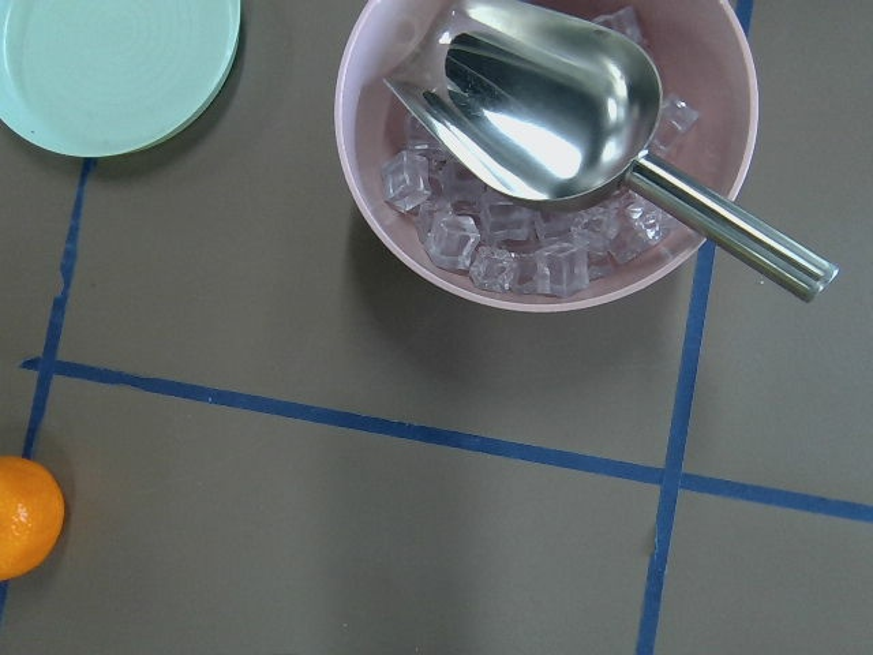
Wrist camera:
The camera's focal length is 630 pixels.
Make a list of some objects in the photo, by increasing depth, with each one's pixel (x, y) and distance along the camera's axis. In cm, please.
- metal ice scoop: [544, 107], 31.9 cm
- pink bowl: [700, 49], 32.6 cm
- clear ice cube: [647, 219], 33.1 cm
- clear ice cube: [629, 244], 33.3 cm
- clear ice cube: [594, 228], 33.5 cm
- clear ice cube: [564, 266], 33.5 cm
- clear ice cube: [599, 265], 33.6 cm
- clear ice cube: [549, 225], 33.9 cm
- clear ice cube: [529, 277], 34.0 cm
- clear ice cube: [405, 176], 34.1 cm
- clear ice cube: [677, 118], 34.1 cm
- clear ice cube: [491, 269], 34.3 cm
- clear ice cube: [501, 220], 34.5 cm
- clear ice cube: [452, 240], 34.6 cm
- clear ice cube: [464, 191], 34.8 cm
- clear ice cube: [431, 209], 34.9 cm
- clear ice cube: [625, 22], 34.9 cm
- clear ice cube: [419, 138], 35.3 cm
- orange fruit: [32, 501], 37.1 cm
- light green plate: [89, 78], 42.0 cm

